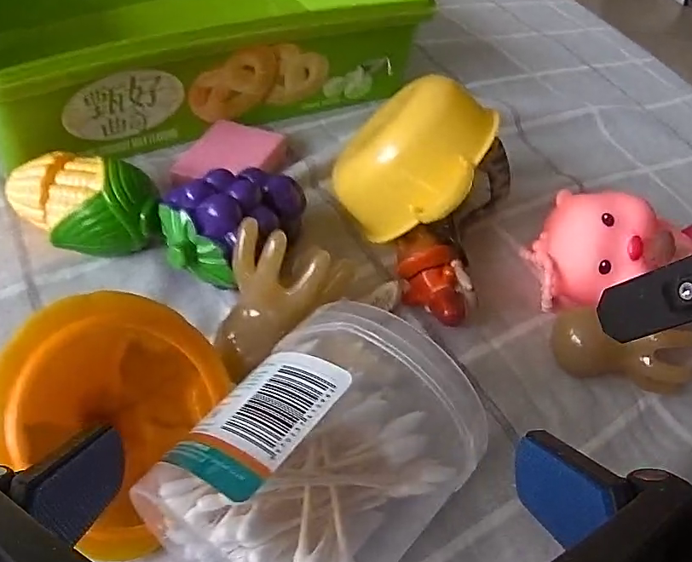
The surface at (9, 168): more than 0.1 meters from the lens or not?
Yes
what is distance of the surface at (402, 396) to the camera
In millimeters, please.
Close to 174 millimeters.
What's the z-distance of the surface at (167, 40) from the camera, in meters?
Somewhere near 0.263 meters.
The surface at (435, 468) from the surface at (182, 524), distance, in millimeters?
It comes to 77 millimeters.
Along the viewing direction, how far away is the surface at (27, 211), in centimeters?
The camera is 25.0 centimeters from the surface at (27, 211).
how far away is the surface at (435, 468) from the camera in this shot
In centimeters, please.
About 18.8 centimeters.
